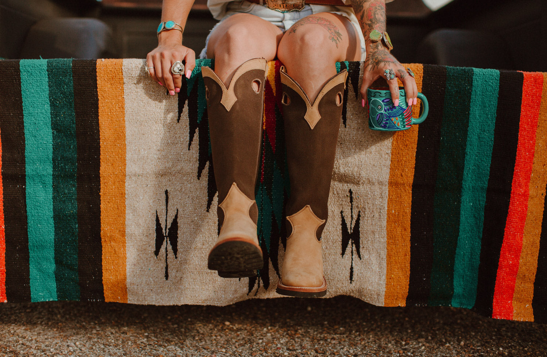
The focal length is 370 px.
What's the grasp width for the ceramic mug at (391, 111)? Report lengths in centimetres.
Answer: It measures about 11.5 cm.
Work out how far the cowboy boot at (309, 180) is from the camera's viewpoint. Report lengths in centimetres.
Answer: Close to 70.0 cm.
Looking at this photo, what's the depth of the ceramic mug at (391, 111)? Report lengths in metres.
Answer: 0.715 m or so.
